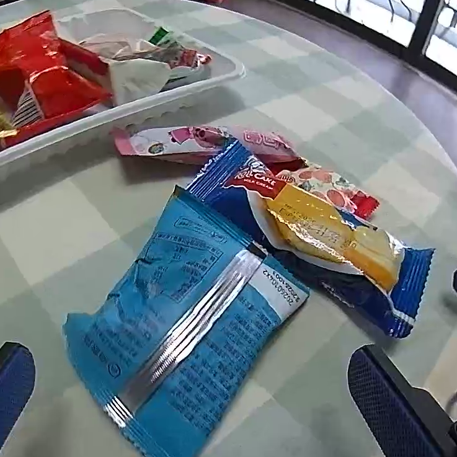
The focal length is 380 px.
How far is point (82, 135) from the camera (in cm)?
25.2
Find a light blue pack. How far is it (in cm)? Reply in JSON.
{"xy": [172, 343], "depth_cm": 15.7}
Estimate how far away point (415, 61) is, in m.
1.968
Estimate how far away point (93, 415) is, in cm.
15.4
